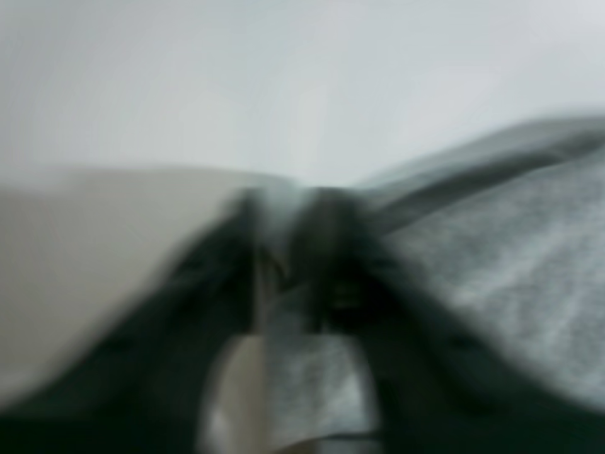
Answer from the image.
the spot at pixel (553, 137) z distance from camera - 13 centimeters
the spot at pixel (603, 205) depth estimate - 13 centimeters
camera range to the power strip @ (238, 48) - Not found
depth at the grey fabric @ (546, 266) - 13 centimeters
